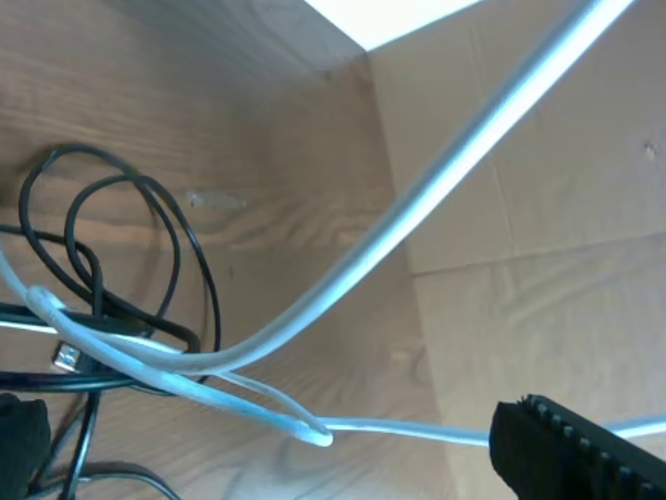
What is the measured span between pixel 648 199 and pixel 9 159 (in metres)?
0.781

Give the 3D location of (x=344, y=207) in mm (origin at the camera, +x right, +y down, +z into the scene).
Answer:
(13, -59, 688)

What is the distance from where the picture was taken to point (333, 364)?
57.3cm

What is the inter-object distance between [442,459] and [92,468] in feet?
2.269

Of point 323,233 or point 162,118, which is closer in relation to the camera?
point 162,118

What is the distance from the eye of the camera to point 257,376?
43.9cm

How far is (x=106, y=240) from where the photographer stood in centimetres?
31.8

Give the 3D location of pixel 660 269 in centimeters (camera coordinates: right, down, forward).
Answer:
(44.7, 2.7, 73.8)

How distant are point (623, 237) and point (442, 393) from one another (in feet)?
1.202

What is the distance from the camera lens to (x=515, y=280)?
0.819 meters

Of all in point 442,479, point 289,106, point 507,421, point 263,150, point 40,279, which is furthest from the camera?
point 442,479

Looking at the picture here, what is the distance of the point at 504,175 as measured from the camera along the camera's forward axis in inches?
32.28

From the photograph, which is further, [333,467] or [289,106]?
[289,106]

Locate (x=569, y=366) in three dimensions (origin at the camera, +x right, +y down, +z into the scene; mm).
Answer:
(350, 174, 790)

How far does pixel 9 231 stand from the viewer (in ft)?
0.845

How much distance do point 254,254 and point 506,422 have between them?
15.48 inches

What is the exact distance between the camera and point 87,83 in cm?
32.7

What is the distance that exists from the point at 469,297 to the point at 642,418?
28.2cm

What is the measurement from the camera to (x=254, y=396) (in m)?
0.430

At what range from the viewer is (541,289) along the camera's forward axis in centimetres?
80.3

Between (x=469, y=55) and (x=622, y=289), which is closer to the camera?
(x=622, y=289)

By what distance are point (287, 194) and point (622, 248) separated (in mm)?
506

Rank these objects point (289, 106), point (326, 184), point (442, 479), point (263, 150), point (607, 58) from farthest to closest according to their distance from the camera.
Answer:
point (442, 479) → point (607, 58) → point (326, 184) → point (289, 106) → point (263, 150)
